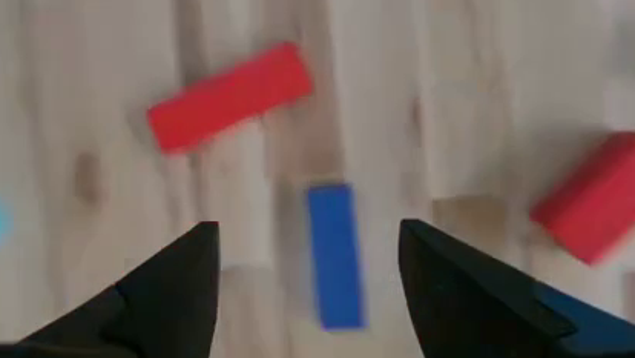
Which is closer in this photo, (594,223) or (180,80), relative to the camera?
(594,223)

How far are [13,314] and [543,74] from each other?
1.108 ft

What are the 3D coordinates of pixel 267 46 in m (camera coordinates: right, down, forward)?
(-0.028, -0.073, 0.271)

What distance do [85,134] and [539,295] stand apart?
0.271 m

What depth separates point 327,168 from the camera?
0.276 meters

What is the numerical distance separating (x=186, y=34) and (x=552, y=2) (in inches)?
7.66

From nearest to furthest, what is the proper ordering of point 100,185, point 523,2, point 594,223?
point 594,223 → point 523,2 → point 100,185

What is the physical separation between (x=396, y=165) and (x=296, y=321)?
10.4 cm

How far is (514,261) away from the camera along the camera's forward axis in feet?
0.900

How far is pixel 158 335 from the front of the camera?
0.212 ft

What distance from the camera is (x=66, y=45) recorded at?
0.277 meters

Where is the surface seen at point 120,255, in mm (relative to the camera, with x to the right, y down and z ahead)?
(-118, 46, 288)

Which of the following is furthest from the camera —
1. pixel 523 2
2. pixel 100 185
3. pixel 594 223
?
pixel 100 185

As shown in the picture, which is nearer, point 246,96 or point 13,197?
point 246,96

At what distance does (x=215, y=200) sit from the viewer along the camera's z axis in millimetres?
281

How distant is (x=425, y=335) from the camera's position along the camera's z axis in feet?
0.315

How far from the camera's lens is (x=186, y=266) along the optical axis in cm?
8.1

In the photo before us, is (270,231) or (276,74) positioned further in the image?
(270,231)

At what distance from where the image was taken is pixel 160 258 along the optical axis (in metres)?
0.084

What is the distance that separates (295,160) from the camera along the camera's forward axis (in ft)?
0.906

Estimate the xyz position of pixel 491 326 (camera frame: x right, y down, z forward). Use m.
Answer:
(0.024, 0.021, 0.073)

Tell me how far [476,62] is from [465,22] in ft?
0.071

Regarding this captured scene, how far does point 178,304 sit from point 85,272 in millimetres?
252
